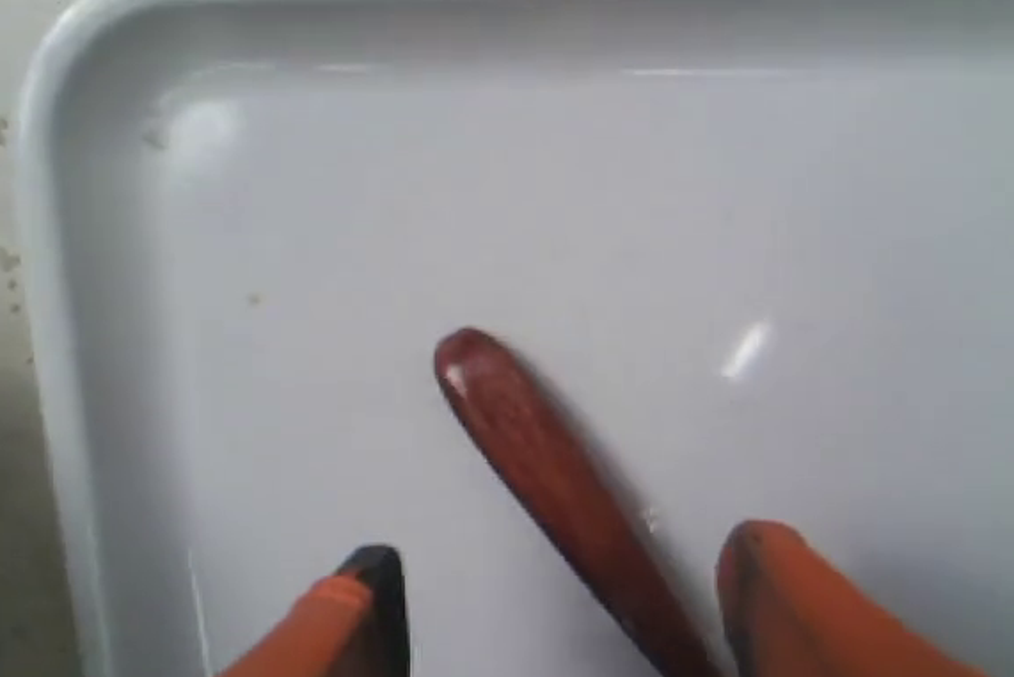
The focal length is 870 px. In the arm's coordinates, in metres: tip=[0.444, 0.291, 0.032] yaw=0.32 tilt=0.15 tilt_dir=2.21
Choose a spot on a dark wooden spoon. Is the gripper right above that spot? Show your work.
Dark wooden spoon: at (496, 397)
Spot straight below the gripper: (577, 527)
Error right in the picture ≈ -0.015 m
Error up in the picture ≈ 0.022 m
Picture right, in the arm's axes = (cos(yaw), sin(yaw)) = (cos(0.32), sin(0.32)) = (0.949, 0.315)
Picture up, in the arm's axes = (-sin(yaw), cos(yaw)) = (-0.315, 0.949)
Move = error right × picture right + error up × picture up = -0.015 × (0.949, 0.315) + 0.022 × (-0.315, 0.949) = (-0.021, 0.016) m
Target = tip + move = (0.444, 0.291) + (-0.021, 0.016) = (0.423, 0.307) m
Distance to move = √((-0.021)² + 0.016²) = 0.026 m
Lined up (within 0.02 m)? 0.026 ≥ 0.02, so no
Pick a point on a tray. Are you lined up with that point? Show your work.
Tray: at (803, 228)
Spot straight below the gripper: (577, 527)
Error right in the picture ≈ 0.037 m
Error up in the picture ≈ 0.052 m
Picture right, in the arm's axes = (cos(yaw), sin(yaw)) = (cos(0.32), sin(0.32)) = (0.949, 0.315)
Picture up, in the arm's axes = (-sin(yaw), cos(yaw)) = (-0.315, 0.949)
Move = error right × picture right + error up × picture up = 0.037 × (0.949, 0.315) + 0.052 × (-0.315, 0.949) = (0.019, 0.061) m
Target = tip + move = (0.444, 0.291) + (0.019, 0.061) = (0.463, 0.352) m
Distance to move = √(0.019² + 0.061²) = 0.064 m
Lined up (within 0.02 m)? 0.064 ≥ 0.02, so no
